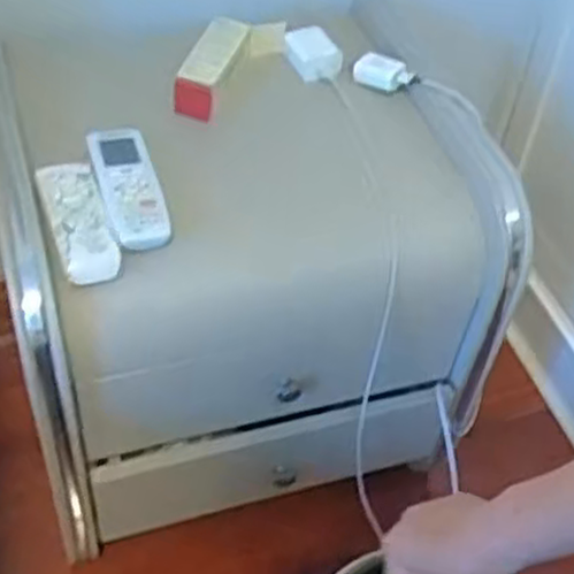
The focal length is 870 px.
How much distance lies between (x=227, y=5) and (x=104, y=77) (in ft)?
1.41

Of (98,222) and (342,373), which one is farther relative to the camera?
(342,373)

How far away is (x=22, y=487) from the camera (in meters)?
1.05

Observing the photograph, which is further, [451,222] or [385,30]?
[385,30]

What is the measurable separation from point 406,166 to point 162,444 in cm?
38.3

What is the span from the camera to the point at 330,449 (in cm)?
96.6

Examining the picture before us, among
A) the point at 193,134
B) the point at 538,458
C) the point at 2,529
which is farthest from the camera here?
the point at 538,458

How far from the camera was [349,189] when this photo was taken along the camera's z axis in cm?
91.3

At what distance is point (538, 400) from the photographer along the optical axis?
126.1cm

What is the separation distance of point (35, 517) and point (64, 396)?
333 millimetres

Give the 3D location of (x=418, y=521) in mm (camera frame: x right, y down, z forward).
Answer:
(88, 158, 585)

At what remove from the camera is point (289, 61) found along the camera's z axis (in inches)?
37.37

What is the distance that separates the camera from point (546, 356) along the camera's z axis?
1245mm

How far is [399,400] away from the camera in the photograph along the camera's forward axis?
0.97 metres

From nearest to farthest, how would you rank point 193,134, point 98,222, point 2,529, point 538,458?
point 98,222, point 193,134, point 2,529, point 538,458

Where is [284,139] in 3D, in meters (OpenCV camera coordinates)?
(-0.002, -0.154, 0.912)

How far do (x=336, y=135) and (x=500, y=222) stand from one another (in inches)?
7.68

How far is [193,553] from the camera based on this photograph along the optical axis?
1.01 m

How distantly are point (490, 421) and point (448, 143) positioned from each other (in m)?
0.50

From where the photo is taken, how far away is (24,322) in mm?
726

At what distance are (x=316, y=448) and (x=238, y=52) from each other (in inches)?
17.25

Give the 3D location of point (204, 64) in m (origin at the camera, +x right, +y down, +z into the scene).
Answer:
(-0.085, -0.227, 0.897)

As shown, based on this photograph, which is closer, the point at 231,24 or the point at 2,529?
the point at 231,24
